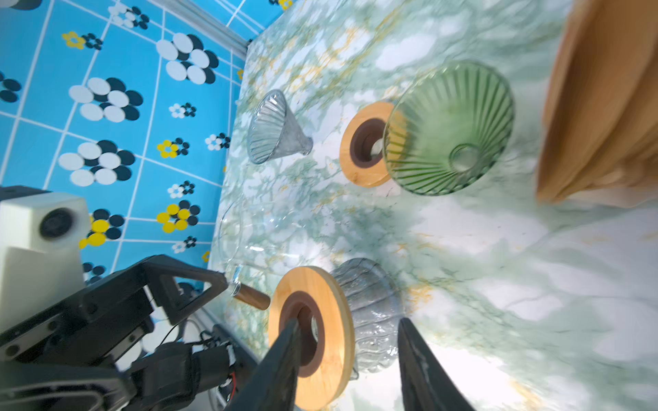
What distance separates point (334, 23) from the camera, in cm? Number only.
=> 41.8
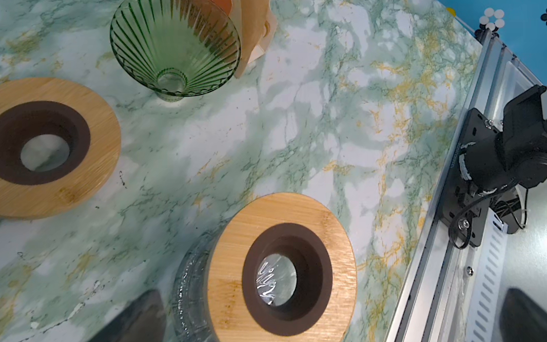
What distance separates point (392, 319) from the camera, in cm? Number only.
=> 36.6
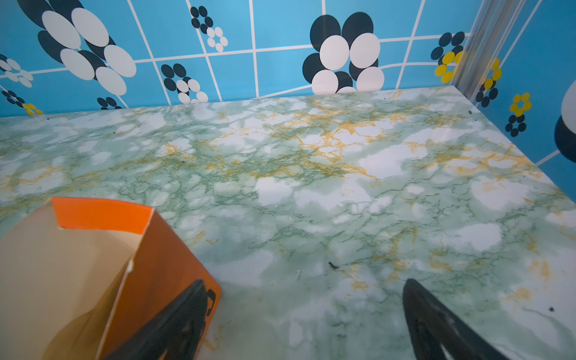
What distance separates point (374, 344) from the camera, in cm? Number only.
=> 14.1
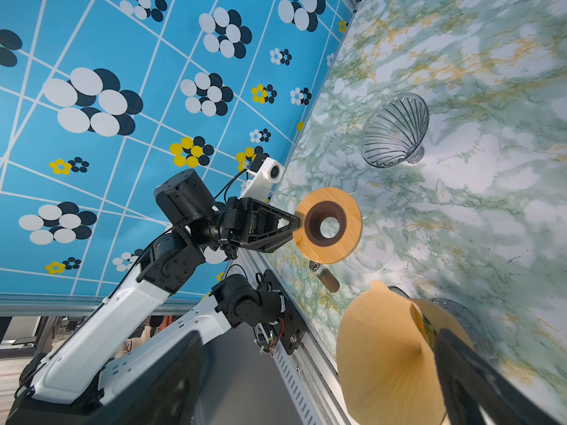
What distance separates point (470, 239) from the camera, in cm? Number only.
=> 28.4
